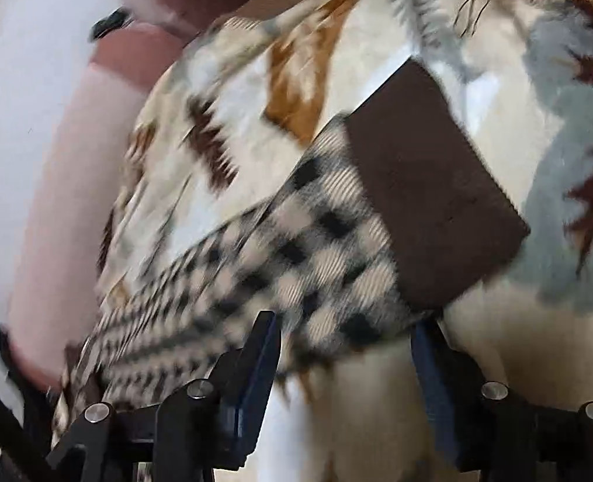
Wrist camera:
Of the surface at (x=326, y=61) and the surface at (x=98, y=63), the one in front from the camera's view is the surface at (x=326, y=61).
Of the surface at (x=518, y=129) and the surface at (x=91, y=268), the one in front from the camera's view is the surface at (x=518, y=129).
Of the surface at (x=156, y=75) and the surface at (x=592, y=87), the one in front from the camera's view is the surface at (x=592, y=87).
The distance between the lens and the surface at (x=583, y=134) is 9 centimeters.
